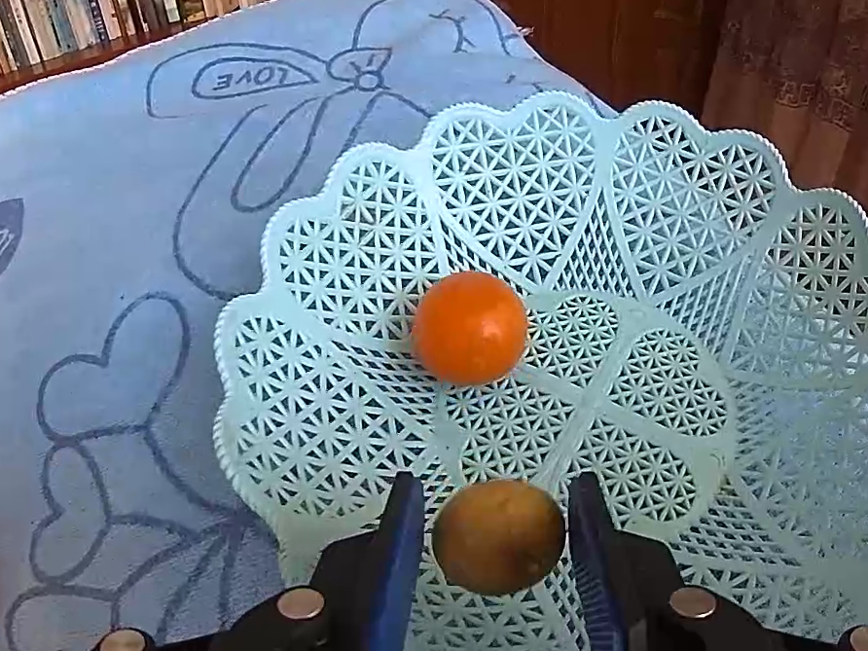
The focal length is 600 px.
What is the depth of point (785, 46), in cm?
79.7
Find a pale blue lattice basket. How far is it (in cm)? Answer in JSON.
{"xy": [721, 351], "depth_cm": 21.0}
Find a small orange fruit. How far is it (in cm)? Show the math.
Location: (467, 330)
Edge pixels: (412, 328), (526, 328)
Size in the image = 526 − 412 = 114 px
True size ≈ 3.6 cm
Distance = focal length × true size ÷ size in the image = 600 × 3.6 ÷ 114 = 18.9 cm
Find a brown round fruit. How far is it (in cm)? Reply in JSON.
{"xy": [499, 536], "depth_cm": 10.8}
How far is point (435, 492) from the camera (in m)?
0.179
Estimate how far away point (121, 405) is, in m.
0.191
